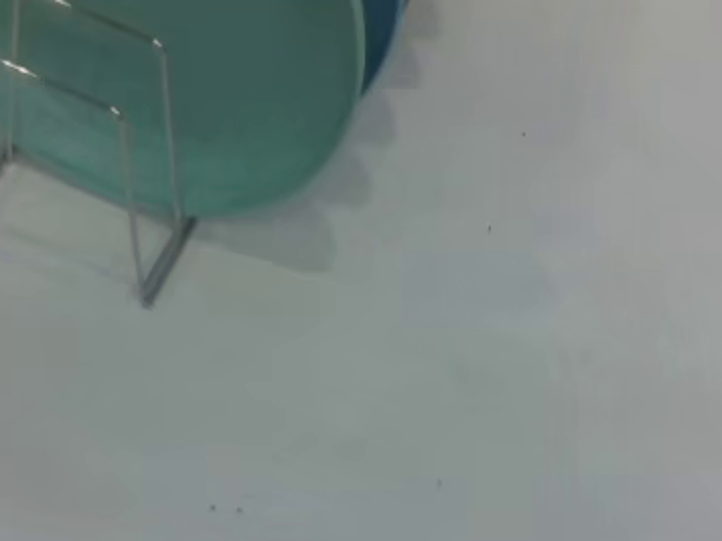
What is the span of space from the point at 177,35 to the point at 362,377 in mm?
150

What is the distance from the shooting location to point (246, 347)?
489mm

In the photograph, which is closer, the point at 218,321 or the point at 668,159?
the point at 218,321

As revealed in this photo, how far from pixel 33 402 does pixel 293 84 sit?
0.154 metres

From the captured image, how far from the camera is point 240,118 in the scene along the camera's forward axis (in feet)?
1.554

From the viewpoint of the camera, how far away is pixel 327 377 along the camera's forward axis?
0.487 m

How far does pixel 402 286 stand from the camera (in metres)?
0.520

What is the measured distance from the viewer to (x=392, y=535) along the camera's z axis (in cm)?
45.3

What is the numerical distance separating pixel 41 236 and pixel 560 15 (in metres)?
0.284

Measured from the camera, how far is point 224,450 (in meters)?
0.461

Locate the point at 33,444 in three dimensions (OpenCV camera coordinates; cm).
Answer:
(-12.2, 6.5, 44.9)

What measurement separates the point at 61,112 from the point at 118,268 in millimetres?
67

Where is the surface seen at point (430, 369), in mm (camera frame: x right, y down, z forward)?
(28, 40, 498)

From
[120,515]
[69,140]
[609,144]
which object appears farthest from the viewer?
[609,144]

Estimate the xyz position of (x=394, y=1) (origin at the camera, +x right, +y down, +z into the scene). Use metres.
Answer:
(0.011, -0.094, 0.443)

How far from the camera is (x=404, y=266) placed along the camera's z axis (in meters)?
0.526

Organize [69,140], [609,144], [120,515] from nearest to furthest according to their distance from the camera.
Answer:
[120,515] < [69,140] < [609,144]

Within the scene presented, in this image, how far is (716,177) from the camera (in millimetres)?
584

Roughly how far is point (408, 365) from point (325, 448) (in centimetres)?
5.3

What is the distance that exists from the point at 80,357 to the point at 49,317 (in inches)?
0.89

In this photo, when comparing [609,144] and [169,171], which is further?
[609,144]

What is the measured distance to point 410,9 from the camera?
61.6cm

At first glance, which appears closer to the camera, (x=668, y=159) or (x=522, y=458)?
(x=522, y=458)
